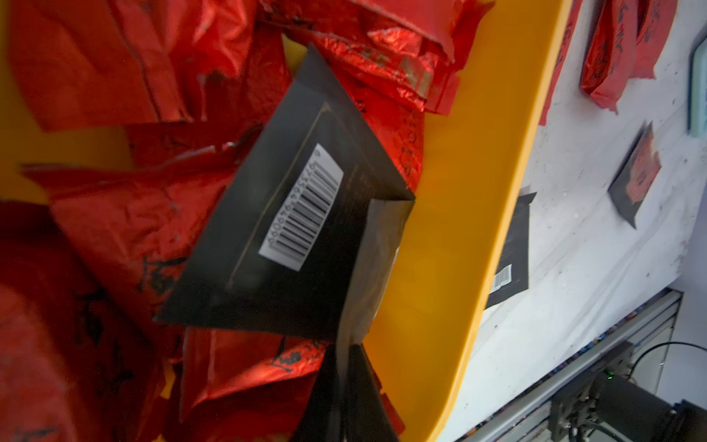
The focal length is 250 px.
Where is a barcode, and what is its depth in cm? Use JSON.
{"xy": [295, 227], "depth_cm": 7.5}
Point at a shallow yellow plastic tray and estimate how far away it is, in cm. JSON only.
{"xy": [418, 343], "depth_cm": 11.9}
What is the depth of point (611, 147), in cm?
25.7
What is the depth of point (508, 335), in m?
0.244
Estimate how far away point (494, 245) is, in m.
0.099
